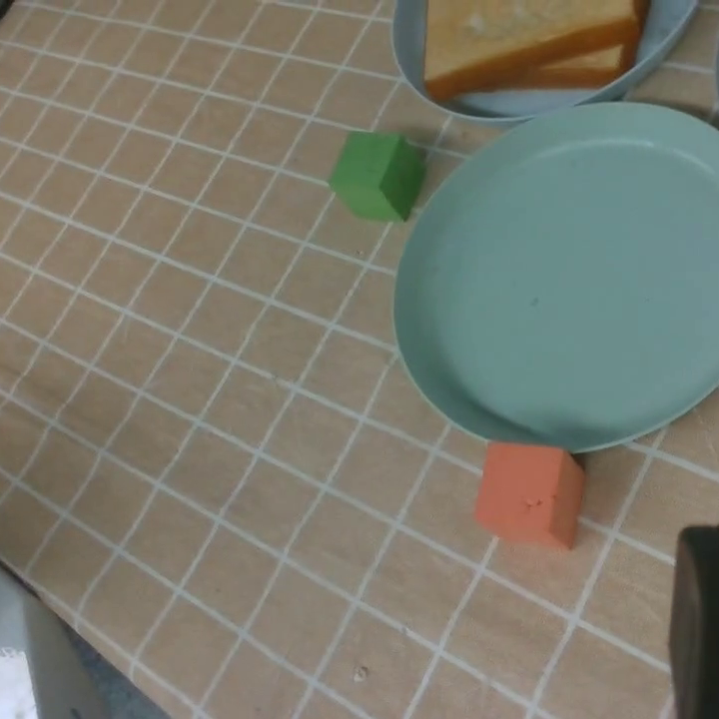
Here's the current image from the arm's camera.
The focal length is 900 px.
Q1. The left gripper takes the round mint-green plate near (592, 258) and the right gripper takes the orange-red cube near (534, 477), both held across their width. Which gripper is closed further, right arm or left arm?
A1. right arm

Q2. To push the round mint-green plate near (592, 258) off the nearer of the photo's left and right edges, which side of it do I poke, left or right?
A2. left

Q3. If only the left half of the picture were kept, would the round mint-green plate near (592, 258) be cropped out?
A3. yes

